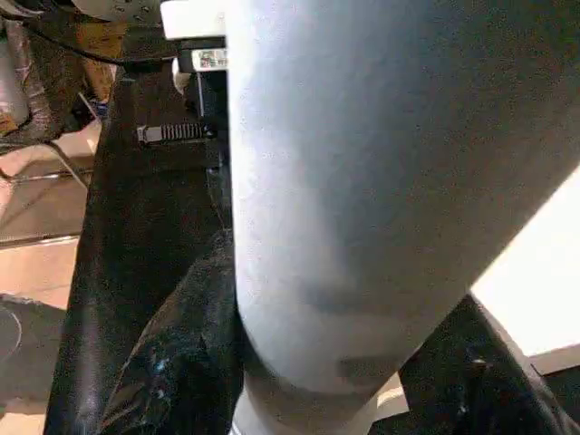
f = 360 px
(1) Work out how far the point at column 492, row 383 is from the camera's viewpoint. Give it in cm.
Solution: 6.2
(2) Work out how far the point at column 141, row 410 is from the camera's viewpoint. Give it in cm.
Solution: 5.4
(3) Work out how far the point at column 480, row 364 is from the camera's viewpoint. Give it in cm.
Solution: 6.3
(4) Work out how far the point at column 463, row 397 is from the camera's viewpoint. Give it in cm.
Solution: 6.6
